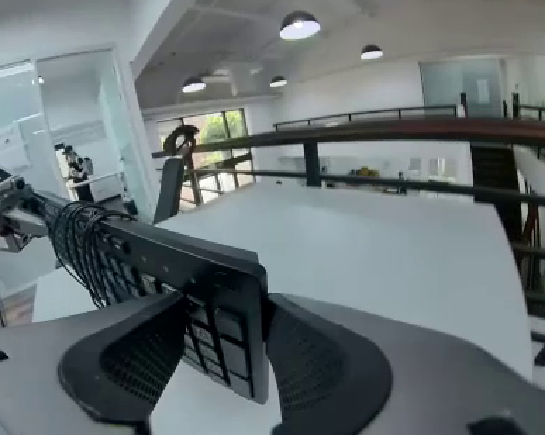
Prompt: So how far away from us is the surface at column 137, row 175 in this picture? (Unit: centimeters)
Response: 208.3

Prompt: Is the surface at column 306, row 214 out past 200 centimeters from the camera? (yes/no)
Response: No.

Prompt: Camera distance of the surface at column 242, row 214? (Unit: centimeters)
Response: 69.5

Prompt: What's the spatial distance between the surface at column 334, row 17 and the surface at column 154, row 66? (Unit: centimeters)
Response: 408.0

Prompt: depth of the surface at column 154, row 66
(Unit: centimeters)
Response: 333.1

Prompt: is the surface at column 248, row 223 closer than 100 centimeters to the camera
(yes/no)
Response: Yes.

